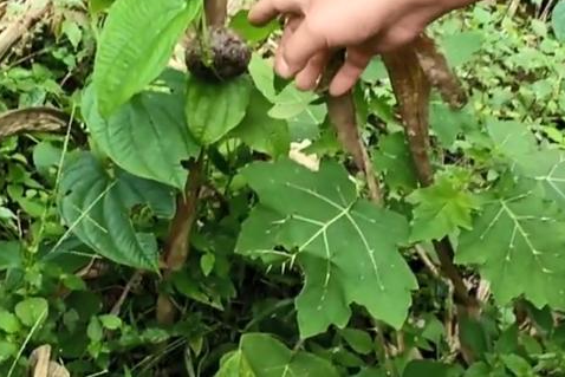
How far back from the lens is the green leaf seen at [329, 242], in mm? Close to 1495 millimeters.
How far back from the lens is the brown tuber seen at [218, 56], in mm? Close to 1525 millimeters.
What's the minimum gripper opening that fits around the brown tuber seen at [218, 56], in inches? Something like 2.3 inches.
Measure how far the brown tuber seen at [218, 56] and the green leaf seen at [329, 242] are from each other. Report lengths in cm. 19.5 centimeters
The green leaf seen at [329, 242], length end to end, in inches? Roughly 7.5 inches.
